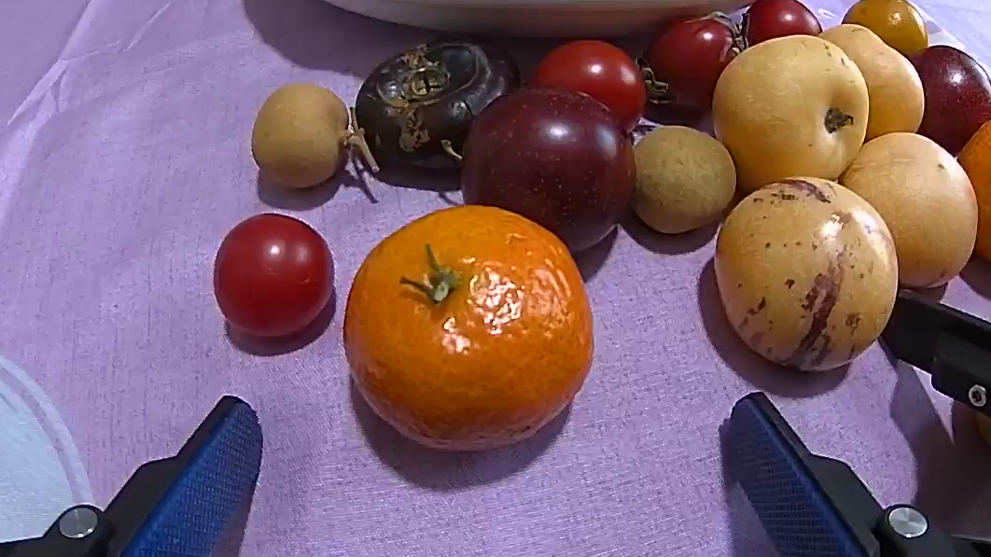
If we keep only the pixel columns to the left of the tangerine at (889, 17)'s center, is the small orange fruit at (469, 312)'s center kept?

yes

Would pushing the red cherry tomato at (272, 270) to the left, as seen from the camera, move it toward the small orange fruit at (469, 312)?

no

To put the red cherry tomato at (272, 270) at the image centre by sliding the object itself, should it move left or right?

right

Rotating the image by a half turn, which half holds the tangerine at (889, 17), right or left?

left

